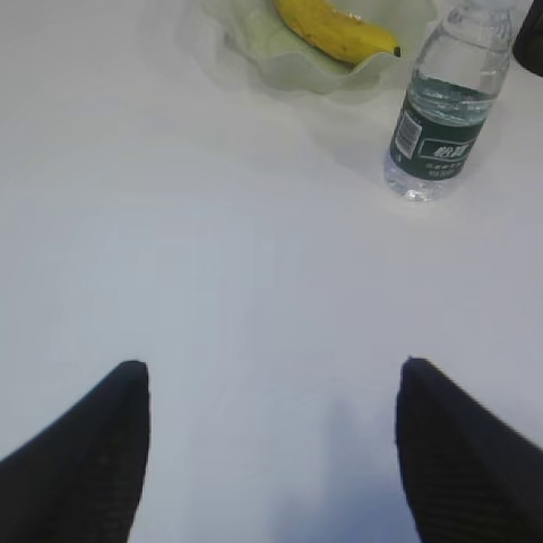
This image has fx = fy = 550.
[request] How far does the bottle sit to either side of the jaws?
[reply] right: 12.3 cm
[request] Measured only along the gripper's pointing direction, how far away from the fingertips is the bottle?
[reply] 27.6 cm
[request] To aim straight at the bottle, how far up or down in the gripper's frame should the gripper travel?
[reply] up: 5.6 cm
